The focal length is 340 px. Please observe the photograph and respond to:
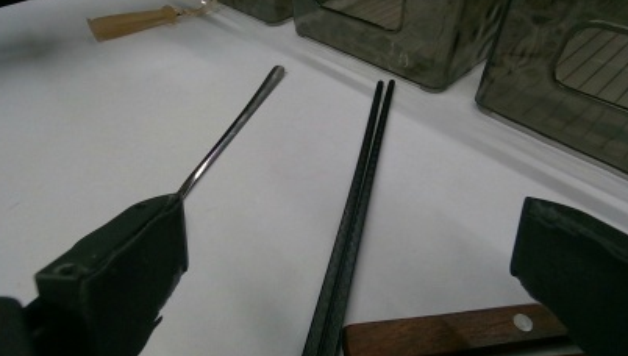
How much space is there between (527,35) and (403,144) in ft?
0.258

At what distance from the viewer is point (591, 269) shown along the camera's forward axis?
0.067m

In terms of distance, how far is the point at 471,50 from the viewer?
0.220 m

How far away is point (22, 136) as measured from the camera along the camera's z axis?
23.5cm

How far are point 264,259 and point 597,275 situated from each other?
117mm

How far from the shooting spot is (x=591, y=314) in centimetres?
6.8

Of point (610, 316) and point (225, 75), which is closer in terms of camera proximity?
point (610, 316)

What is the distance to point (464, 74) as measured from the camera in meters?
0.231

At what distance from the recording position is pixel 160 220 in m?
0.071

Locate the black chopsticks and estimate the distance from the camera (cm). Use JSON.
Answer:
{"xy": [356, 210], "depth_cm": 16.4}

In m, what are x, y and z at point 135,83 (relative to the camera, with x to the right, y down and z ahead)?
(-0.143, -0.075, 0.270)

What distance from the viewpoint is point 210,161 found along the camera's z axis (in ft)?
0.652

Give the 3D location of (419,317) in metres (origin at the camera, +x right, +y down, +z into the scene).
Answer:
(0.037, 0.050, 0.120)

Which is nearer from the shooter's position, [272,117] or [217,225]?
[217,225]

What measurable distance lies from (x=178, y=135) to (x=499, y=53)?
7.63 inches

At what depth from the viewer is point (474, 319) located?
0.118 m

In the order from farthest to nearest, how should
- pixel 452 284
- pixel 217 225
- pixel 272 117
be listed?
pixel 272 117 > pixel 217 225 > pixel 452 284

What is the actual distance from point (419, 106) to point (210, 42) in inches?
7.86
